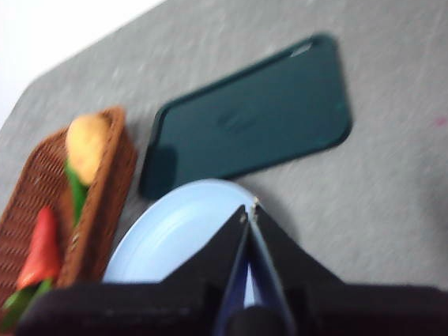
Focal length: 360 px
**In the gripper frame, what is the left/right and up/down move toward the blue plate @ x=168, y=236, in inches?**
Move the gripper 3.4 inches left and 6.0 inches down.

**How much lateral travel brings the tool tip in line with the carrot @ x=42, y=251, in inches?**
About 9.8 inches left, I think.

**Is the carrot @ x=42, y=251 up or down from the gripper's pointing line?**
In the gripper frame, pointing straight at the carrot @ x=42, y=251 requires the gripper to move down.

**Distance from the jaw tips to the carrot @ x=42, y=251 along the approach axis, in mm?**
Close to 250 millimeters.

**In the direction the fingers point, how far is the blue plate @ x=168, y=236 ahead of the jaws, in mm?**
Approx. 210 millimeters.

